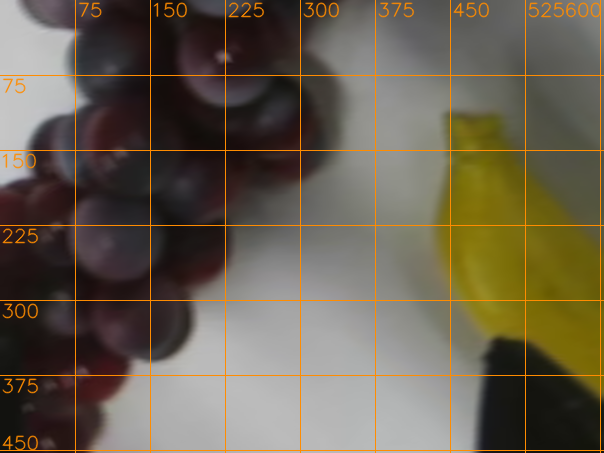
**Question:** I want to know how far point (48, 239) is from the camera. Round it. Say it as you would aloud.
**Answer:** eighteen centimetres

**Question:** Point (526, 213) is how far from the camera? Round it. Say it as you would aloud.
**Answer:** twenty centimetres

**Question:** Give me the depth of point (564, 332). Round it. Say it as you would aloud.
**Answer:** twenty centimetres

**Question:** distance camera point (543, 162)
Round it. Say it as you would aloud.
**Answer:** twenty-two centimetres

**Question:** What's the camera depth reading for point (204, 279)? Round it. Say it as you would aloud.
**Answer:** twenty centimetres

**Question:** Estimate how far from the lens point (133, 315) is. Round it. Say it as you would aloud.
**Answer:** eighteen centimetres

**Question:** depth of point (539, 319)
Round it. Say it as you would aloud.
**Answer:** twenty centimetres

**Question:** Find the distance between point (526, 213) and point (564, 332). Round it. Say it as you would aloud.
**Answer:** three centimetres

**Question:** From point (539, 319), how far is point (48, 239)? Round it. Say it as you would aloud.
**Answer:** eleven centimetres

